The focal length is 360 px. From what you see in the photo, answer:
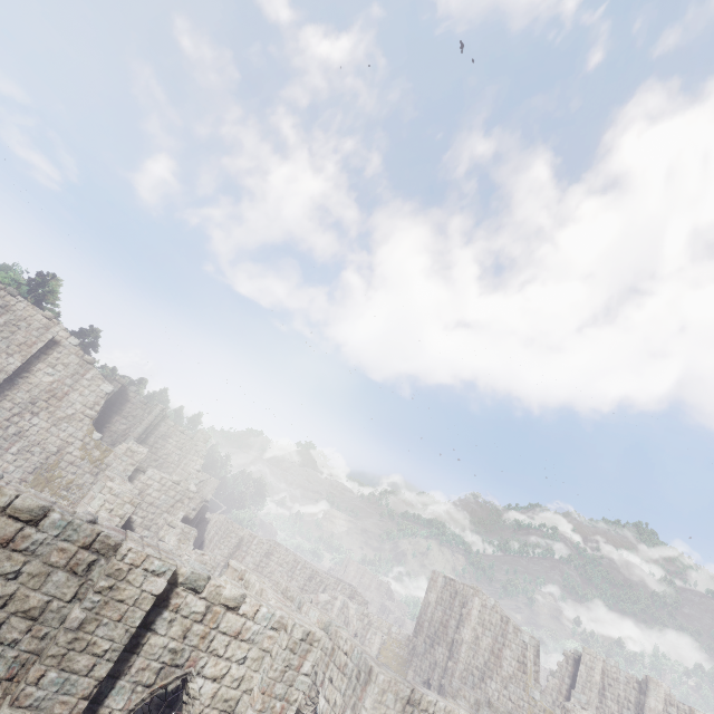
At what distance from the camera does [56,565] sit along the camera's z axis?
7.64 meters

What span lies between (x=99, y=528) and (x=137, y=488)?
20.1m

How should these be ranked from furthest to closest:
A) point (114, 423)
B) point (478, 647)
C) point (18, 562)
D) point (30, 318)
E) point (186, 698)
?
1. point (114, 423)
2. point (478, 647)
3. point (30, 318)
4. point (186, 698)
5. point (18, 562)

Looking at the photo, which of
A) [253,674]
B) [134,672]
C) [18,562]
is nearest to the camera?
[18,562]

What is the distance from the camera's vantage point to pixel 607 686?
2892 centimetres

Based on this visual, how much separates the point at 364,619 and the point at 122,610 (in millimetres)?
29483

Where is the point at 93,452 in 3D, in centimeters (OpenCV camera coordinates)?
(-1777, 643, 2405)

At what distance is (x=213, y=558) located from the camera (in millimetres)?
18625

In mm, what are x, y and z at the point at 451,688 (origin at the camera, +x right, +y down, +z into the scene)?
(4997, 17591, 18922)

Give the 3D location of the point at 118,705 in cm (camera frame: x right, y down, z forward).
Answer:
(-523, 766, 784)

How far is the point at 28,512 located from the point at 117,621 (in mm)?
3035

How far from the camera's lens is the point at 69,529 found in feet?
25.8

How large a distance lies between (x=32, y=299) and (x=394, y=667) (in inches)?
2686

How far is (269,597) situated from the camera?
11.8 metres

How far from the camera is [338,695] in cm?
1226

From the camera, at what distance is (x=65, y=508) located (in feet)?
27.0

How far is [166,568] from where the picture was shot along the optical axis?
27.7ft

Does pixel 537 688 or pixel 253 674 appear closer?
pixel 253 674

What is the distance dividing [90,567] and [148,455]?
2960 cm

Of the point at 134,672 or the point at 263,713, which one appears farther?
the point at 263,713

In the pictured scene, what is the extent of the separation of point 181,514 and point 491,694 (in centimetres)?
2641

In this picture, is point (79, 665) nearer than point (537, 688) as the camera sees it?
Yes

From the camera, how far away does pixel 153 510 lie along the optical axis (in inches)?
1001
